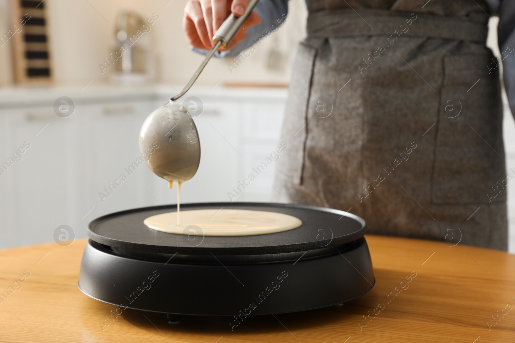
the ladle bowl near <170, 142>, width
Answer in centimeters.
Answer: 9.2
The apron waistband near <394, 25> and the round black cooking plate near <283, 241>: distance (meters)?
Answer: 0.541
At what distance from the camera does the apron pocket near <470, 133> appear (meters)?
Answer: 1.328
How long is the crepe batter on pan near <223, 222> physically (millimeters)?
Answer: 188
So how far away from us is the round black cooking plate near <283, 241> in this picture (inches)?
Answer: 36.8
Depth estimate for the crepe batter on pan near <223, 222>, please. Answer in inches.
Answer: 40.3
